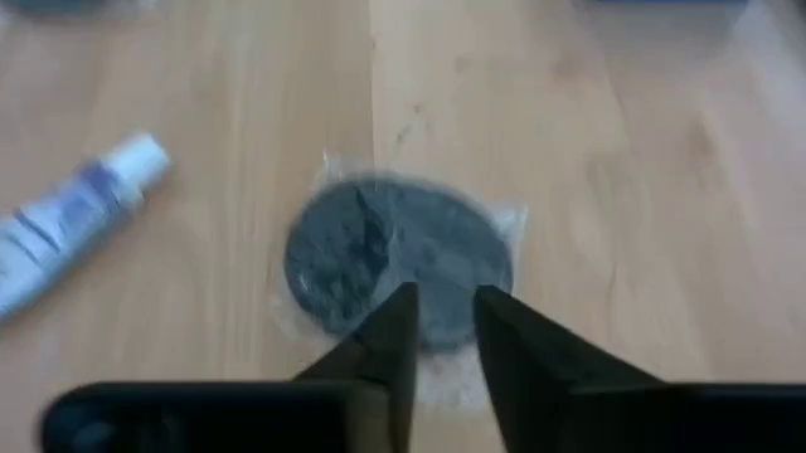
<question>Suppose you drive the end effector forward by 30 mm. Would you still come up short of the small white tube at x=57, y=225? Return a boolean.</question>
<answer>true</answer>
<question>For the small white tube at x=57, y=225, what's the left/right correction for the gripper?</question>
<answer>left 14.6 cm</answer>
